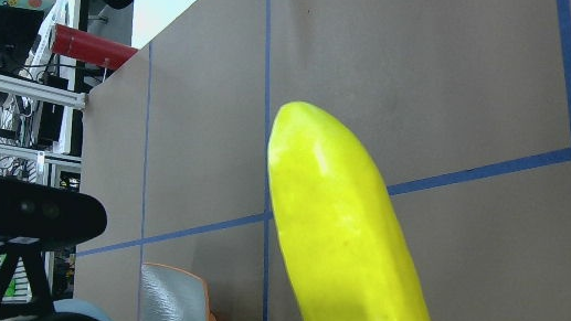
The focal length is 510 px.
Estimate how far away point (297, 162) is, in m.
0.154
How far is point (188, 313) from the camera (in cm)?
70.8
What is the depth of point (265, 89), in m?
0.692
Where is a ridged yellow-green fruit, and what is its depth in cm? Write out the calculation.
Position in the image: (351, 274)
Edge pixels: (299, 308), (418, 281)
Apparent size = √((418 − 299)² + (308 − 281)²) = 122 px
Real size ≈ 3.6 cm
Distance from the camera = focal length × real size ÷ apparent size = 510 × 3.6 ÷ 122 = 15.0 cm
